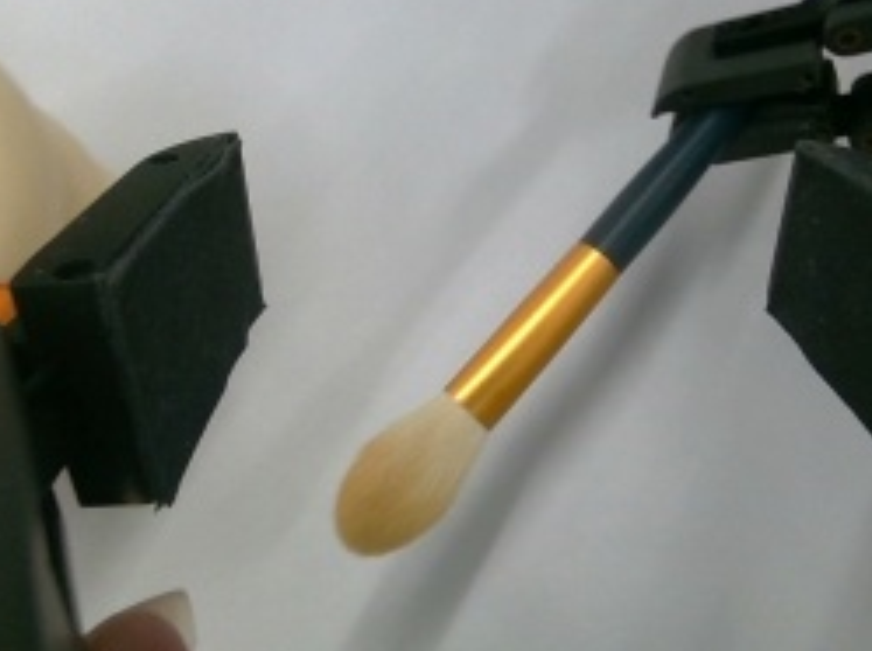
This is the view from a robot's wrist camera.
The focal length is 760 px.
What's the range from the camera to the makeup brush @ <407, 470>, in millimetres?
Approximately 154mm.
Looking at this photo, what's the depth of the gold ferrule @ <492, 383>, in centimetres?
The gold ferrule @ <492, 383> sits about 16.1cm away.
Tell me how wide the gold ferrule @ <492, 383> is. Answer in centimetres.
Roughly 1.2cm.
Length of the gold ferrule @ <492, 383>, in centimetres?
Maybe 4.6cm.
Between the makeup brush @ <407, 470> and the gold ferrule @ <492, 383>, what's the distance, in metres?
That's roughly 0.025m.
